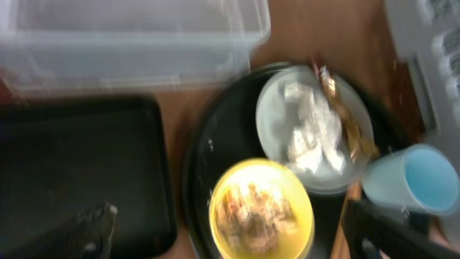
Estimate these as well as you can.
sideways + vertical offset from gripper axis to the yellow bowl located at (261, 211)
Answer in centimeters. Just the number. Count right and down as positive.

(+3.9, +14.6)

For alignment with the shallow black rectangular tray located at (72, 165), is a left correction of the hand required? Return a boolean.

True

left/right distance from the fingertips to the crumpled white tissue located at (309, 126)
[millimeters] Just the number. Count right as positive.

+121

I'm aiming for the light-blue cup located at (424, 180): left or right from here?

right

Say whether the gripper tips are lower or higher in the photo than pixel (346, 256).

Higher

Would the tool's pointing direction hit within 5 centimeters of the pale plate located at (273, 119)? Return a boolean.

False

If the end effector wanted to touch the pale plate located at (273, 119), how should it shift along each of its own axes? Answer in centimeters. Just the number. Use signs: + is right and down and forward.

(+6.5, +6.8, +25.2)

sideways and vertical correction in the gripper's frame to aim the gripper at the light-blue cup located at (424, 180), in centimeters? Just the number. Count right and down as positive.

(+25.1, +11.7)

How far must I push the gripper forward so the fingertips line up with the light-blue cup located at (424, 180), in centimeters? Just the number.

16.9

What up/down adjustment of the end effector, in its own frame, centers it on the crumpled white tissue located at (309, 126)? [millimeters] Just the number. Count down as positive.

+80

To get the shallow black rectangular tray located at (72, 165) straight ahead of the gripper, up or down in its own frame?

down

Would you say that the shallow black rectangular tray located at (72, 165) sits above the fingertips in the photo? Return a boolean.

True

